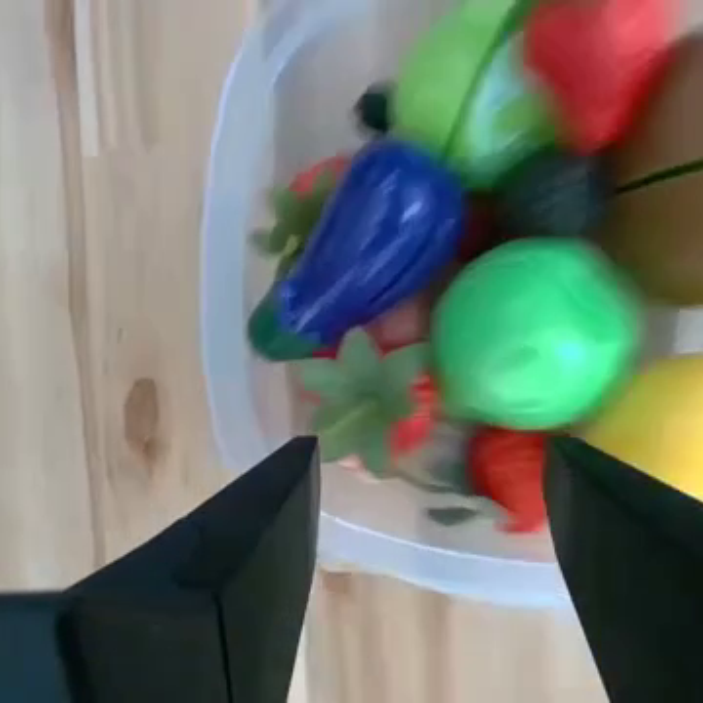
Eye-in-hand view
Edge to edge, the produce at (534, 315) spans 49 millimeters.
